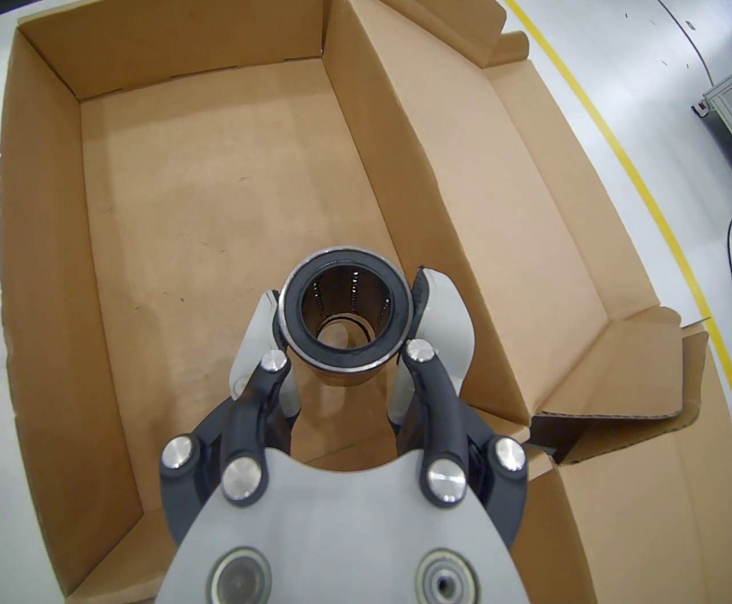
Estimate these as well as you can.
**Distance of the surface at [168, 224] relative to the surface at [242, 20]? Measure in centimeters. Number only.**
16.3

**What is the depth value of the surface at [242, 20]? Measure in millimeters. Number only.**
191

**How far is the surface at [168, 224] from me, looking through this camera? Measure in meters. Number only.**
0.188

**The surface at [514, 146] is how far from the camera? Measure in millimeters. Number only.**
257

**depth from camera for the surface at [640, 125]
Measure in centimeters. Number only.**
131.4

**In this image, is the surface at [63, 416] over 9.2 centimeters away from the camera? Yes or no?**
yes

